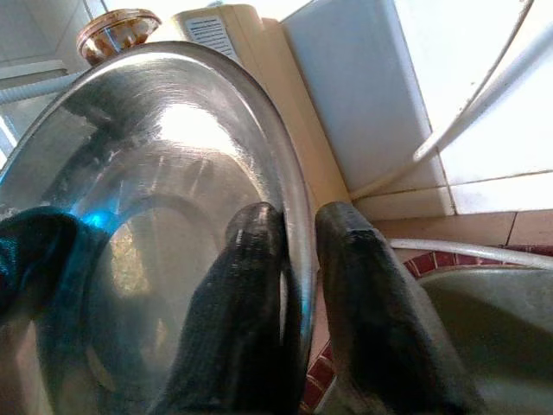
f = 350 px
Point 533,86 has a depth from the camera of 29.1 cm.
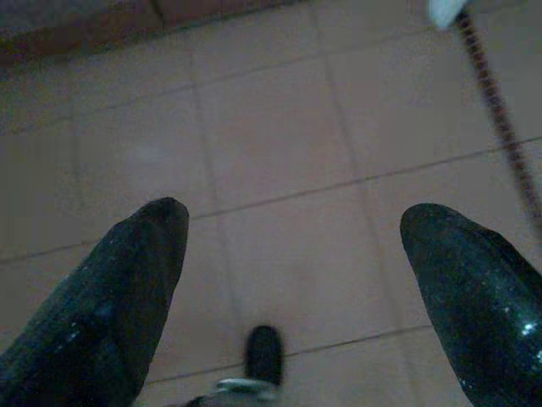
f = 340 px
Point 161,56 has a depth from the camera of 80.9 cm.
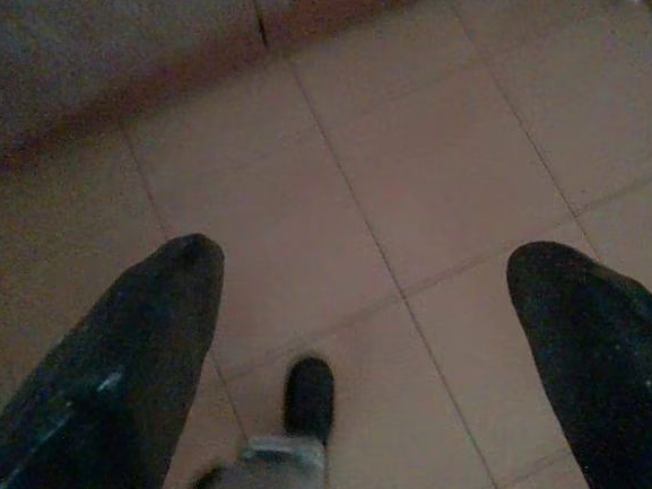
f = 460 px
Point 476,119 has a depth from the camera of 71.7 cm.
